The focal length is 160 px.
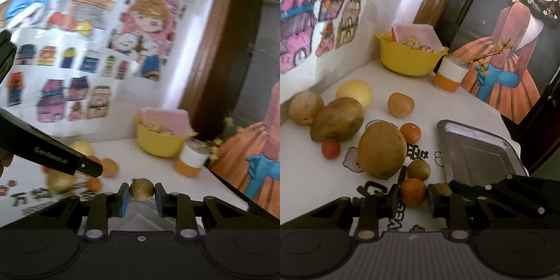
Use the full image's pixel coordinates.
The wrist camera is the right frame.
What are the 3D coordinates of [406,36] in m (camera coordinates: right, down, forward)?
(-0.032, -0.266, 0.347)

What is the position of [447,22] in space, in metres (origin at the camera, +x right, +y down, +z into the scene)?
(0.135, -0.554, 0.598)

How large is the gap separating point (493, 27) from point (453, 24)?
0.197 metres

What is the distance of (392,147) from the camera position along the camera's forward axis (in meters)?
0.157

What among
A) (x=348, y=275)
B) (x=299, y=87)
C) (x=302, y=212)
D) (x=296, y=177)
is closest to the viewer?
(x=348, y=275)

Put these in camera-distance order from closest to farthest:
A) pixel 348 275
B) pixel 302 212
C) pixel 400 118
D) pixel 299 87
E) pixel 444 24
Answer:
pixel 348 275 < pixel 302 212 < pixel 299 87 < pixel 400 118 < pixel 444 24

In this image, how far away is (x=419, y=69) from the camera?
16.19 inches

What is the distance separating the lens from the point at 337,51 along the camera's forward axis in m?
0.229

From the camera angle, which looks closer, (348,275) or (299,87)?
(348,275)

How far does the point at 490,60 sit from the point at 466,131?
1.925 ft

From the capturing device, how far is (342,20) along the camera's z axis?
0.617 ft

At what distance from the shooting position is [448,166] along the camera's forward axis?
0.726ft

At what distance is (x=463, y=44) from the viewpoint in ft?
2.147

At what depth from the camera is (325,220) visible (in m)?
0.061

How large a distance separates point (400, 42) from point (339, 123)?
286mm

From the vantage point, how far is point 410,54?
0.353 meters

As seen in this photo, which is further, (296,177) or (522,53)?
(522,53)

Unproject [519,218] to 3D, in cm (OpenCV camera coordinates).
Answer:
(5.1, 3.8, 6.2)

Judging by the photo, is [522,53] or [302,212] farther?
[522,53]

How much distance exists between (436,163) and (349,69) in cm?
29.7

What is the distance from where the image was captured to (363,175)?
172 millimetres

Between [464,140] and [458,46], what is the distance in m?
0.590

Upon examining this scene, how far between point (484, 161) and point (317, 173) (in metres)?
0.272
